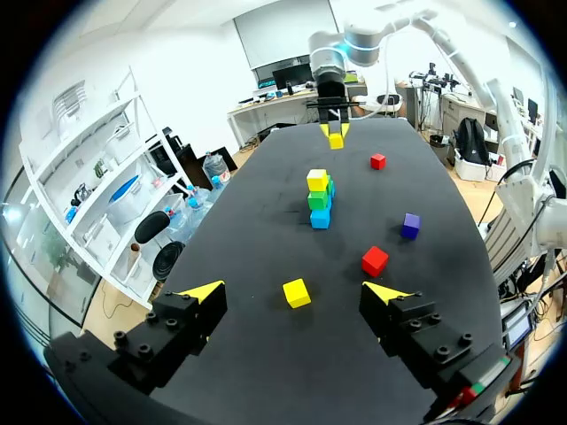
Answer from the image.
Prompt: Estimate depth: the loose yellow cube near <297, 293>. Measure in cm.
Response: Approx. 24.9 cm

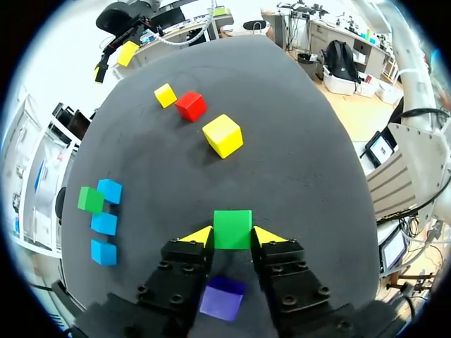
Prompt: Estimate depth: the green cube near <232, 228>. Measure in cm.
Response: Approx. 10.2 cm

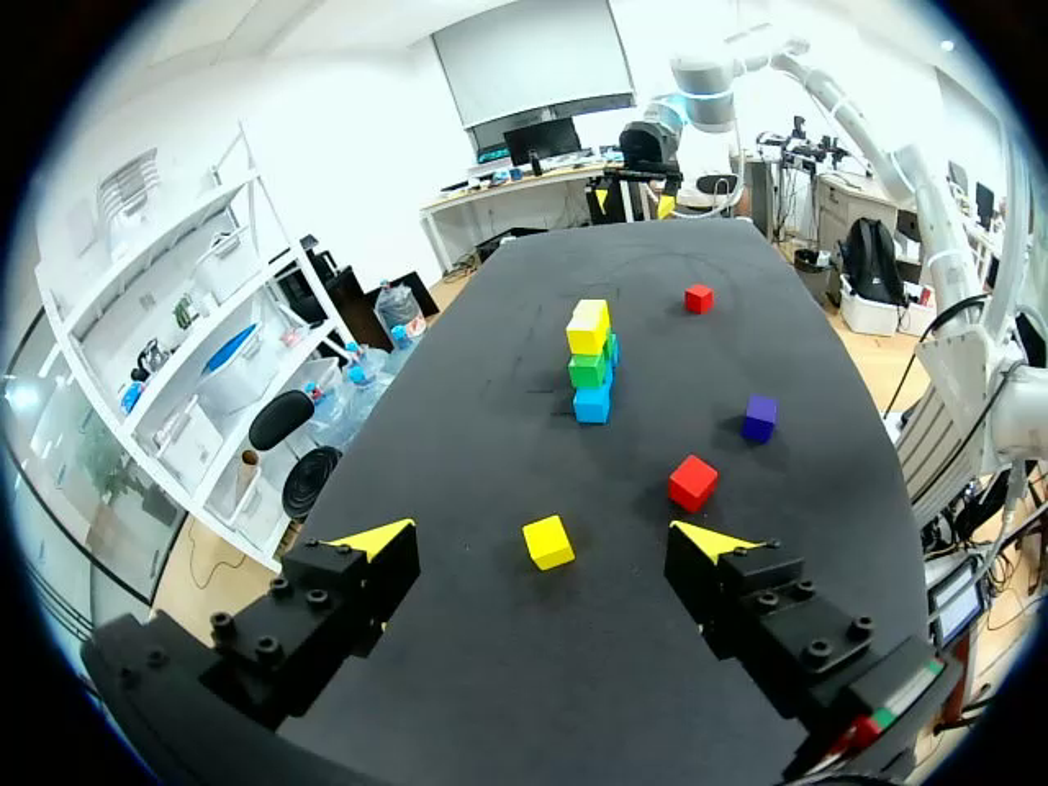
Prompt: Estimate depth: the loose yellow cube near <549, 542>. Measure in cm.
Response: Approx. 24.9 cm

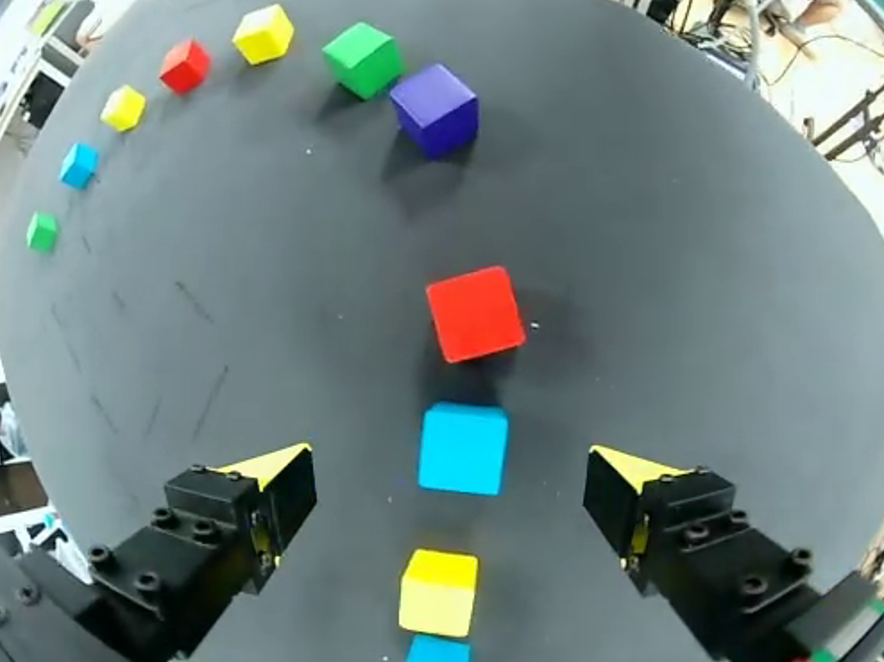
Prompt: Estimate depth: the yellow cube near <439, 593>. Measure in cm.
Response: Approx. 12.3 cm

